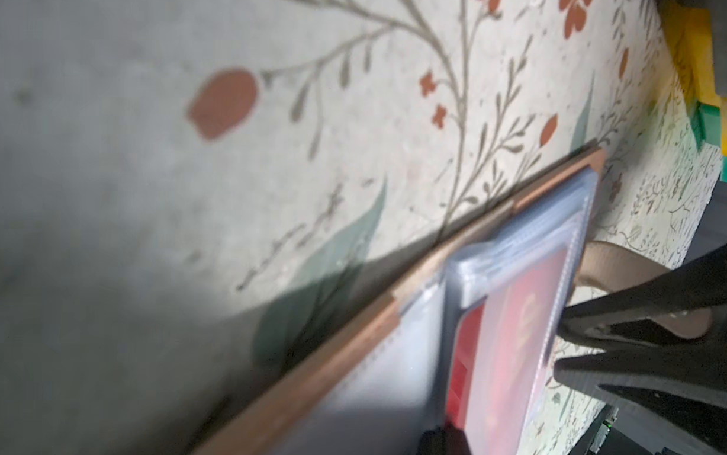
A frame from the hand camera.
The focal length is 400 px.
Out of the spot at pixel [531, 261] and the spot at pixel [335, 369], the one further from the camera is the spot at pixel [531, 261].
Out of the spot at pixel [537, 5] and the spot at pixel [134, 324], the one further from the camera is the spot at pixel [537, 5].
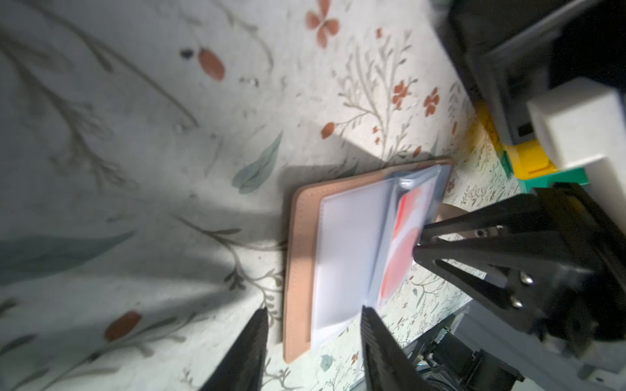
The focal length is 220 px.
Out of the spot at pixel [490, 188] and the spot at pixel [350, 222], the one further from the camera is the spot at pixel [490, 188].
Out of the spot at pixel [222, 309] and the spot at pixel [522, 170], the one further from the camera is the spot at pixel [522, 170].
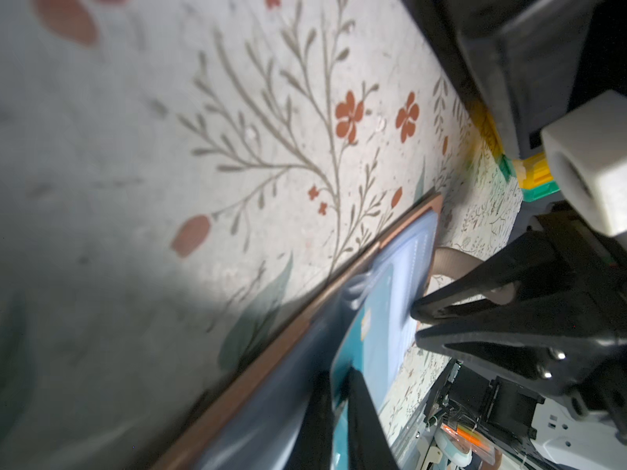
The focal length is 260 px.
Out of the spot at pixel [459, 331] and the spot at pixel [108, 400], the one further from the camera is the spot at pixel [459, 331].
